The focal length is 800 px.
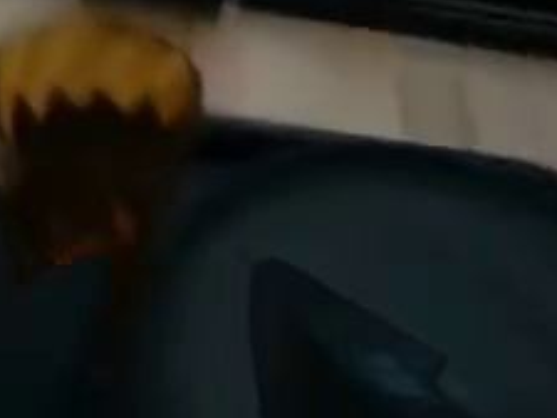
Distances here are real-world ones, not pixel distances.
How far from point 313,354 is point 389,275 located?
1.113 ft

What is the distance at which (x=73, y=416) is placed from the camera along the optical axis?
0.08 m

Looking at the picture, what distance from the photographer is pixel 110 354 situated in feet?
1.15

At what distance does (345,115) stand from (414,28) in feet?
0.35

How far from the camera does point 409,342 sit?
8.5 centimetres

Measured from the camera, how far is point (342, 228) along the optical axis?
43.2 centimetres

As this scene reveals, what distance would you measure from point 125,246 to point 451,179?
0.19m

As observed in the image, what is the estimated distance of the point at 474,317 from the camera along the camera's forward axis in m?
0.42

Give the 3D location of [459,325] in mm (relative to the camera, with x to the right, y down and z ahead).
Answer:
(83, 55, 412)

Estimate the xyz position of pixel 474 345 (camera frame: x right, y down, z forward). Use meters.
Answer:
(0.089, 0.063, 0.406)

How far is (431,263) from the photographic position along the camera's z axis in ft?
1.42

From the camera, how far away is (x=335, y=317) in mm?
90

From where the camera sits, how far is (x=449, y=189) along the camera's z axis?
449mm

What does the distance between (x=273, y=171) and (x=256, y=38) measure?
0.13m

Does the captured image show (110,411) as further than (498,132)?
No

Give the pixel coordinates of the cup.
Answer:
(80, 144)
